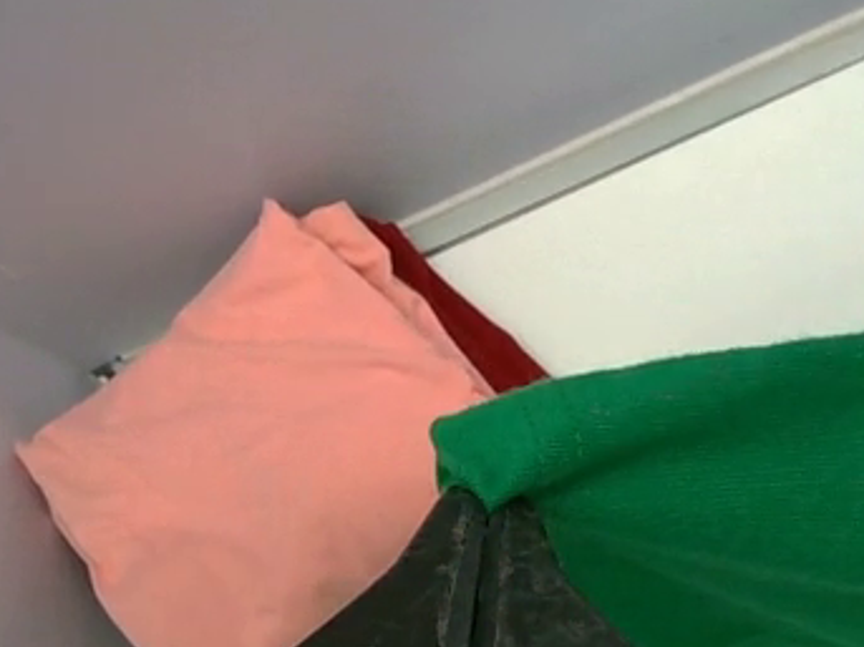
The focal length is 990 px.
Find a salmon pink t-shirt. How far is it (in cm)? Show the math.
Position in the image: (243, 446)
Endpoints: (104, 604), (437, 278)
Apparent size = sqrt((437 - 104)^2 + (604 - 278)^2) = 466 px
True size: about 26.1 cm
Depth = focal length * true size / apparent size = 990 * 26.1 / 466 = 55.4 cm
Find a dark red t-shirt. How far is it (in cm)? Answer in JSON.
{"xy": [452, 303], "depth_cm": 59.2}
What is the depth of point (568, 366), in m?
0.573
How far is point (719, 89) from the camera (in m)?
0.621
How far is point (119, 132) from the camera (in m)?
0.536
